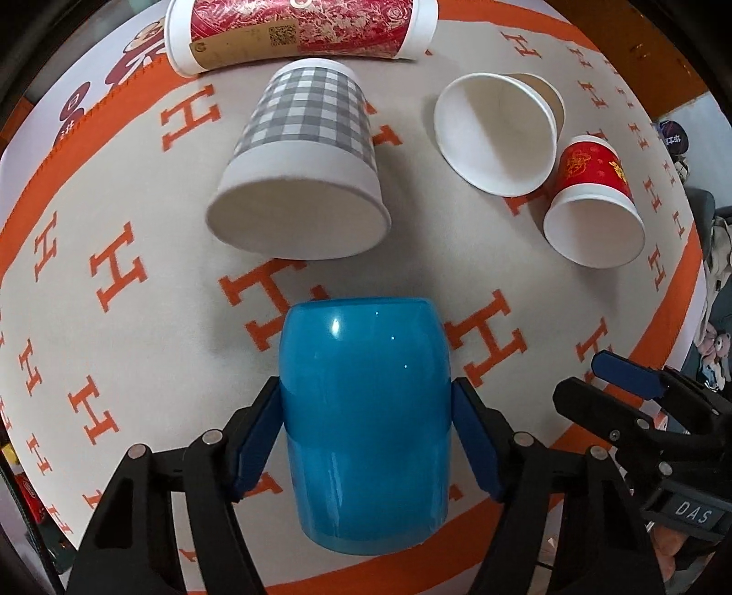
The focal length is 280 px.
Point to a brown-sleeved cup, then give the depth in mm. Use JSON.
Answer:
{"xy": [498, 133], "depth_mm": 130}

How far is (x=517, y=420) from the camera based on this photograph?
16.1 centimetres

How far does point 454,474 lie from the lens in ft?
0.508

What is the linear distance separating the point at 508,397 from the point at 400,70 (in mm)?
245

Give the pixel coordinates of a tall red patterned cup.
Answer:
[298,32]

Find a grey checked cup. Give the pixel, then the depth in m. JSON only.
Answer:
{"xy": [301, 155], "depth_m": 0.077}

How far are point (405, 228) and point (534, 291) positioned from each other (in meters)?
0.096

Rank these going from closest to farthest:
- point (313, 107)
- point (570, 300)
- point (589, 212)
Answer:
point (313, 107) < point (589, 212) < point (570, 300)

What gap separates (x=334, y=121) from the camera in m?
0.086

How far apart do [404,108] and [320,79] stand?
86 mm

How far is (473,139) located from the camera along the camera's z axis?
140mm

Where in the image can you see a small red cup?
(594, 201)

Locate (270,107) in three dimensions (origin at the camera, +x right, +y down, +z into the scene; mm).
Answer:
(-37, -80, 85)

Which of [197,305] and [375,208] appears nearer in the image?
[375,208]

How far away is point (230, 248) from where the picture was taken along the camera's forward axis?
0.140 m

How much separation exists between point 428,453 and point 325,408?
43mm

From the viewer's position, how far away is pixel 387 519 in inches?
3.36

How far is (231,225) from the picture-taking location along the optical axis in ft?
0.341

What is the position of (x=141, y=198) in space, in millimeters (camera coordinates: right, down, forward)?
(-146, -74, 131)

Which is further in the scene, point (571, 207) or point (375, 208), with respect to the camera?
point (571, 207)

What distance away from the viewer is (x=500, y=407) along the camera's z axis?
0.521ft

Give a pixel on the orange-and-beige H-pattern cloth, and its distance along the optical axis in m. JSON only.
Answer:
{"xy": [137, 320], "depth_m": 0.132}

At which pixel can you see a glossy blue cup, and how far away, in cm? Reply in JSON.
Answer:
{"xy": [366, 420], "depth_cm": 9.0}
